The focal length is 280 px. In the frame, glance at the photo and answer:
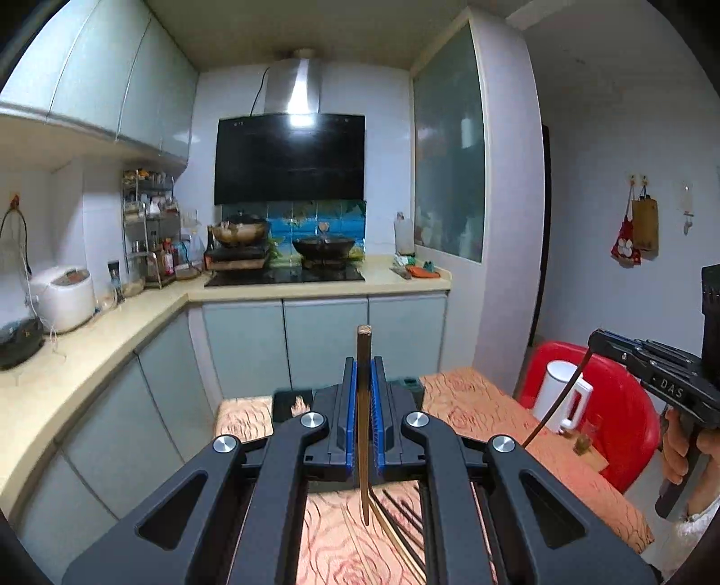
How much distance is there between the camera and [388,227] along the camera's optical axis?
168.7 cm

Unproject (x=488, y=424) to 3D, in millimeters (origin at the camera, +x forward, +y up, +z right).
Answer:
(490, -261, 268)

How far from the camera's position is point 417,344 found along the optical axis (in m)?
1.309

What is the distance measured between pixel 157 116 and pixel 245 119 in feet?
1.679

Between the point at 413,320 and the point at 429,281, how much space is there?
194 mm

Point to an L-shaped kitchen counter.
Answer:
(112,333)

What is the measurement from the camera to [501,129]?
0.811 m

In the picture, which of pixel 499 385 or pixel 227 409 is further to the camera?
pixel 499 385

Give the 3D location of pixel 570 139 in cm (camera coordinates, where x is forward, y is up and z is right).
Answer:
(145.9, 127.8, 170.4)

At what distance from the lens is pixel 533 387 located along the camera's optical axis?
2.909ft

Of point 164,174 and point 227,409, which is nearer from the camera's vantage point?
point 227,409

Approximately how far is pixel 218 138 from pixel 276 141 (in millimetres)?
345

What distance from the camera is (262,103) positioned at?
127.7 centimetres

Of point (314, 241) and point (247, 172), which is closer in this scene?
point (314, 241)

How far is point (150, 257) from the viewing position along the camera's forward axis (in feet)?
3.385

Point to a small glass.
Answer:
(585, 438)

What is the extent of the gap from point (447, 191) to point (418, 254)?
0.462 metres

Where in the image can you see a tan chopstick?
(363, 450)

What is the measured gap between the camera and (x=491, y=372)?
3.631 ft

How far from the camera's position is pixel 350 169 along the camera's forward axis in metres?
1.428
